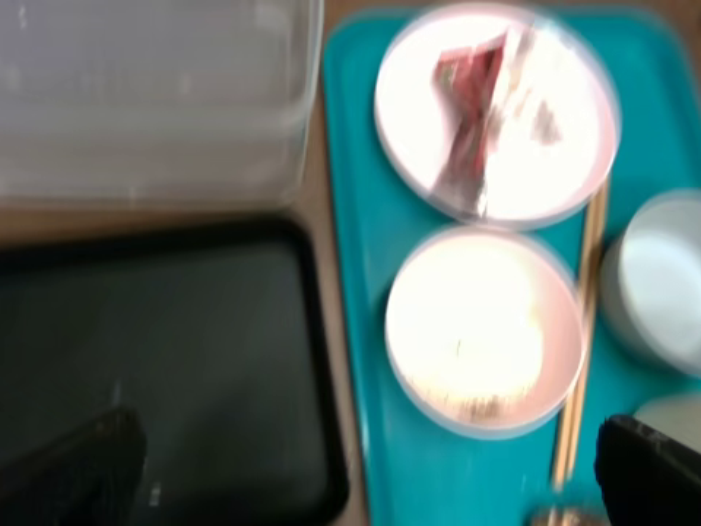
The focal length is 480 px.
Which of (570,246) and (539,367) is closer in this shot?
(539,367)

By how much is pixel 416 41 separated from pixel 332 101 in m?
0.081

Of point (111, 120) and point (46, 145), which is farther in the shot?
point (46, 145)

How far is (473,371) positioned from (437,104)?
204 mm

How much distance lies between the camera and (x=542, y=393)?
11.04 inches

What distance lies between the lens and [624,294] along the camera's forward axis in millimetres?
294

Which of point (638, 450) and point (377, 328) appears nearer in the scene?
point (638, 450)

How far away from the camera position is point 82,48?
14.33 inches

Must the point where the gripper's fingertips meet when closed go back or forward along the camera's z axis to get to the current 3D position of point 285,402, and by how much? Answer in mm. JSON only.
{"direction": "forward", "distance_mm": 205}

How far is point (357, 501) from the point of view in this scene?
28.3cm

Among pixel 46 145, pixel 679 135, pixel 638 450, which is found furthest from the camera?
pixel 679 135

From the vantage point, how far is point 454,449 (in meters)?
0.298

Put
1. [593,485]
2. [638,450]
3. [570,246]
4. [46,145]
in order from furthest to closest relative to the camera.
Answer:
1. [570,246]
2. [593,485]
3. [46,145]
4. [638,450]

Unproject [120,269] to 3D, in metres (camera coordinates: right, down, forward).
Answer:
(-0.150, 0.004, 0.317)

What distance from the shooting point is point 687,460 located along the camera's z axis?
6.9cm

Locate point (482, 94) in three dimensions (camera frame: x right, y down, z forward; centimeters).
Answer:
(9.4, -12.0, 33.4)

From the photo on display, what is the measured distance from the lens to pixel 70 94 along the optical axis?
1.155 feet

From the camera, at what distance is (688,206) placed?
1.033ft

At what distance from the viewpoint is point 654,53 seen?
401 millimetres

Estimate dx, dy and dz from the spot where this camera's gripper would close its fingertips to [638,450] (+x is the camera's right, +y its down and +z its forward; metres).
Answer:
(0.046, -0.002, -0.016)

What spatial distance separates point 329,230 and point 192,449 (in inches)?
6.47

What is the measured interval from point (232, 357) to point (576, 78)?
336 mm

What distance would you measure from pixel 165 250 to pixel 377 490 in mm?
204

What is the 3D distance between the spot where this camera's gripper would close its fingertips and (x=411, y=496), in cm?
22.5

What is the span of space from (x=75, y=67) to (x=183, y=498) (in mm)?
312

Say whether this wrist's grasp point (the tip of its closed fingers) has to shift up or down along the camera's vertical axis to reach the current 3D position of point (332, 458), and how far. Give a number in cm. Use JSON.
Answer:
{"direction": "down", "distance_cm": 8.6}

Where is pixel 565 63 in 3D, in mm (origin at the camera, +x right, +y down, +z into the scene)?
(174, -161, 374)
